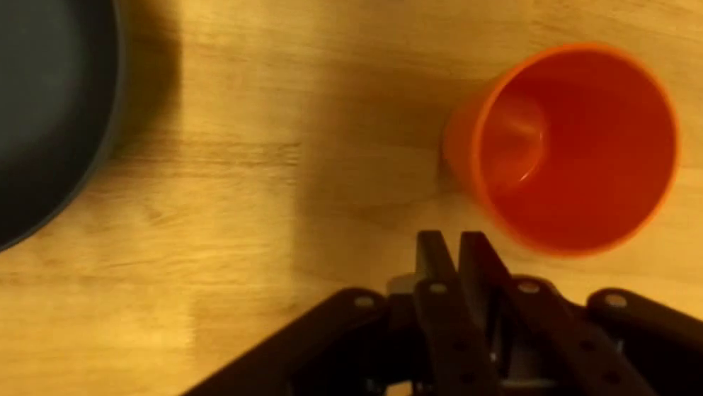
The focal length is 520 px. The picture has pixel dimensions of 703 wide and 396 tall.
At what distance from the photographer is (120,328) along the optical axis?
0.27m

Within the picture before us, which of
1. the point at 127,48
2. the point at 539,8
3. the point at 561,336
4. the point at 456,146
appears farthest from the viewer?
the point at 539,8

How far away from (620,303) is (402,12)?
0.580ft

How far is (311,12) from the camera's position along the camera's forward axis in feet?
0.81

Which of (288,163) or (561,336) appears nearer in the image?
(561,336)

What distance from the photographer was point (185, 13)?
0.792 feet

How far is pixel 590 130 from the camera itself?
23.5 cm

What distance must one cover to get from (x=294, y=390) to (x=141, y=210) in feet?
0.63

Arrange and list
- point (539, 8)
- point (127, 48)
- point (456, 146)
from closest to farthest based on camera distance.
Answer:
point (127, 48)
point (456, 146)
point (539, 8)

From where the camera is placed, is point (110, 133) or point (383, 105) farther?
point (383, 105)

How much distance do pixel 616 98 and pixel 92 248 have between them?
0.821ft

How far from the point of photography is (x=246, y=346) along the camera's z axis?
278mm

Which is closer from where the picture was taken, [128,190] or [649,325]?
[649,325]

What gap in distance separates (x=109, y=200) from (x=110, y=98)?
0.195 ft

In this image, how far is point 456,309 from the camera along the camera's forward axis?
116 millimetres

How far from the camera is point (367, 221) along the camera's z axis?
0.27 m

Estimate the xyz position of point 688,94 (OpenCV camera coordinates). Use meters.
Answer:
(0.174, -0.053, 0.266)

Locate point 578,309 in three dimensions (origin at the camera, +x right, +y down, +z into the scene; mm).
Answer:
(56, 27, 126)

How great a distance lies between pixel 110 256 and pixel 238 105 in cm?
10.0

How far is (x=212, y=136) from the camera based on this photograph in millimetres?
254

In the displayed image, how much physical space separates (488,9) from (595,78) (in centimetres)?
6.8

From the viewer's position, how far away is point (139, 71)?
0.24 m

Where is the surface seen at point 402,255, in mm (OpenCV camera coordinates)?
(27, 30, 273)
